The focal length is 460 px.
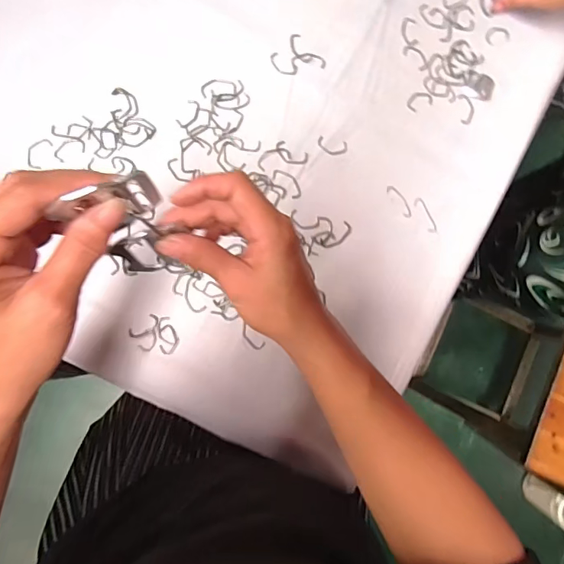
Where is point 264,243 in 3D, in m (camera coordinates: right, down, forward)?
(-0.010, -0.024, 0.276)

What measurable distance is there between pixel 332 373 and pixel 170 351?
23.8 cm

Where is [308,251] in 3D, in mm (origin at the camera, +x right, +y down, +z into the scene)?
(30, -34, 500)

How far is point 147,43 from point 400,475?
1.529 feet

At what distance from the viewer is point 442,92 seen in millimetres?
509

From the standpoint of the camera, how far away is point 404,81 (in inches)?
19.78

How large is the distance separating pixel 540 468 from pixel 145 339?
628mm

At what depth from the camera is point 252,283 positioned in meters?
0.281

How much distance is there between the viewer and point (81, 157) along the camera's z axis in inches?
18.61

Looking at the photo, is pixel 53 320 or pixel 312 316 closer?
pixel 53 320

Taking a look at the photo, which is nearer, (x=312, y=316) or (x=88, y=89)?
(x=312, y=316)

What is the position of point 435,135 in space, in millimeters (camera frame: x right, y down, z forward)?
(180, -172, 512)

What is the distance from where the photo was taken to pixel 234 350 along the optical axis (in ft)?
1.621

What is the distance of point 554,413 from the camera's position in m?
0.712

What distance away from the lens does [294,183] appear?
496 mm

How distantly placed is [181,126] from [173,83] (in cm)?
4.7

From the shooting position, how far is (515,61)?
512 mm

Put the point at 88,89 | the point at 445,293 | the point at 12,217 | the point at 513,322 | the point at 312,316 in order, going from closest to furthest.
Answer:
the point at 12,217 → the point at 312,316 → the point at 88,89 → the point at 445,293 → the point at 513,322

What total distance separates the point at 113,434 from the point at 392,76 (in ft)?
1.662

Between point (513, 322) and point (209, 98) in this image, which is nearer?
point (209, 98)

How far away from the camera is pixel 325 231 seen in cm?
50.3

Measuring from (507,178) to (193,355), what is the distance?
40.9cm

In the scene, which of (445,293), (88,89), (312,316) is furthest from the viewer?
(445,293)
